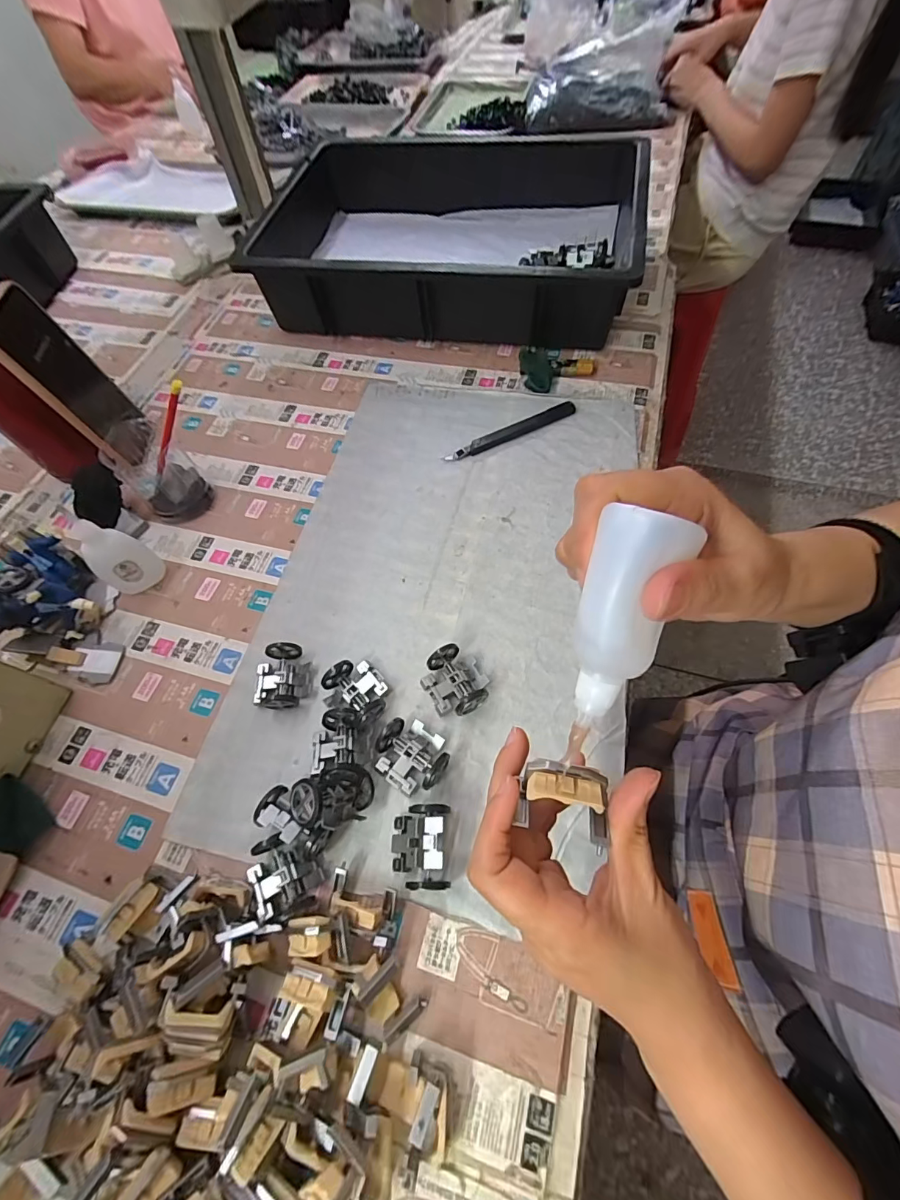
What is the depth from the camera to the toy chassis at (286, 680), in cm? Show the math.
Edge pixels: (282, 641), (282, 710)
Real size across the line of sight ≈ 5.3 cm
Size in the image = 710 − 641 = 69 px
Focal length ≈ 450 px
Depth = focal length × real size ÷ size in the image = 450 × 5.3 ÷ 69 = 34.6 cm
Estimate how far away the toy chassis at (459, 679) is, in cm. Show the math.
Edge pixels: (434, 651), (474, 710)
Real size across the line of sight ≈ 5.4 cm
Size in the image = √((474 − 434)² + (710 − 651)²) = 71 px
Depth = focal length × real size ÷ size in the image = 450 × 5.4 ÷ 71 = 34.2 cm
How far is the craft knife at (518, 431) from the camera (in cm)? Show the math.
Edge pixels: (444, 461), (575, 406)
Real size across the line of sight ≈ 14.8 cm
Size in the image = √((575 − 444)² + (461 − 406)²) = 142 px
Depth = focal length × real size ÷ size in the image = 450 × 14.8 ÷ 142 = 46.9 cm
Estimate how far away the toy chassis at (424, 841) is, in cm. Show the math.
Edge pixels: (420, 803), (420, 889)
Real size across the line of sight ≈ 5.5 cm
Size in the image = 889 − 803 = 86 px
Depth = focal length × real size ÷ size in the image = 450 × 5.5 ÷ 86 = 28.8 cm
